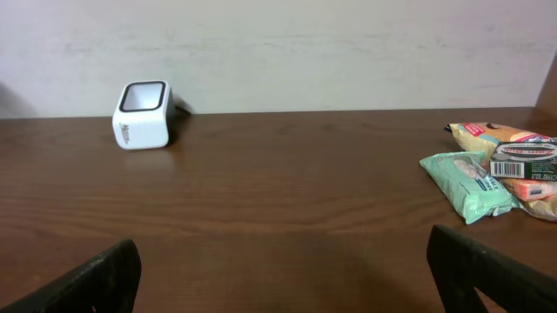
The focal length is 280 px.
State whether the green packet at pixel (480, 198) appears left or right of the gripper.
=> Right, that's it.
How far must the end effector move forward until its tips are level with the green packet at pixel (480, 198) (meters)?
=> The green packet at pixel (480, 198): 0.200 meters.
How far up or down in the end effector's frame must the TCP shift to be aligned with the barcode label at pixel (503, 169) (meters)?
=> It's 0.080 meters down in the gripper's frame.
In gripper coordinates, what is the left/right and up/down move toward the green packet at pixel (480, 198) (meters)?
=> It's 0.233 meters right and 0.107 meters down.
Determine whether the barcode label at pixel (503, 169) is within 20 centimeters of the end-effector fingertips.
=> no
